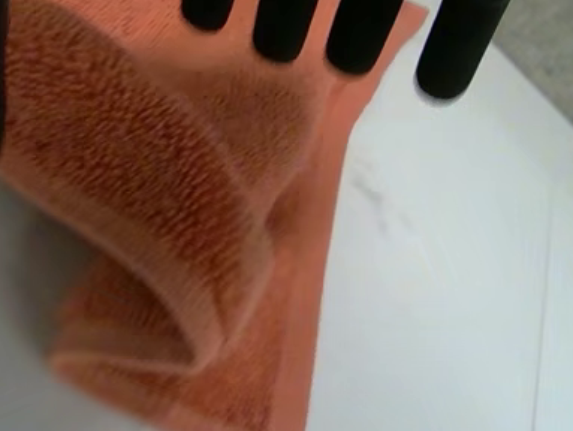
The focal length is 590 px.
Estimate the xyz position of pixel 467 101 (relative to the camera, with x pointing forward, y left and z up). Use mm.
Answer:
(430, -128, 82)

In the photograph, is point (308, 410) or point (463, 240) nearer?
point (308, 410)

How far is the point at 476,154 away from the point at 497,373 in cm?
16.0

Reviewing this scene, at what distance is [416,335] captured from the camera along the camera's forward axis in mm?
239

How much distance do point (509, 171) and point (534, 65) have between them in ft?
0.773

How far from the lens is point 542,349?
0.300m

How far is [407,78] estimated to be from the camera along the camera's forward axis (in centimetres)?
37.7

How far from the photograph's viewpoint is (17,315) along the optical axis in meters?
0.140

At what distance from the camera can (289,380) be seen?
184 millimetres

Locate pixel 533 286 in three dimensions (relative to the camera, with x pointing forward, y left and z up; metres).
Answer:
(0.330, -0.129, -0.037)

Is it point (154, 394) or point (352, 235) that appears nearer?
point (154, 394)

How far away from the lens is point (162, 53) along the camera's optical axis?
0.206 meters

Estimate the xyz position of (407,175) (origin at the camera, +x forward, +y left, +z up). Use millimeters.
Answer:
(305, -60, 21)

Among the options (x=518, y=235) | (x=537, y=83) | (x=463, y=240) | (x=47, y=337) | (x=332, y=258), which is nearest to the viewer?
(x=47, y=337)

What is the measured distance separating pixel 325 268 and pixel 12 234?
0.376 feet

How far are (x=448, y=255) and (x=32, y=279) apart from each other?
19.8 cm

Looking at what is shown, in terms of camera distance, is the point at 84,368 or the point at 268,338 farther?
the point at 268,338

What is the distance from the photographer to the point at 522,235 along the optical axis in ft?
1.172

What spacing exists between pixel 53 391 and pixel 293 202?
11.8 cm

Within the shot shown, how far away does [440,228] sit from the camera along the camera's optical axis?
0.976 ft

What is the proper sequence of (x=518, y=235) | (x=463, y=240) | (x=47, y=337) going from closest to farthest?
1. (x=47, y=337)
2. (x=463, y=240)
3. (x=518, y=235)

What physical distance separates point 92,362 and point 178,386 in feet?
0.084

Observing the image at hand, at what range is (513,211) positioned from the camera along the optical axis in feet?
1.211
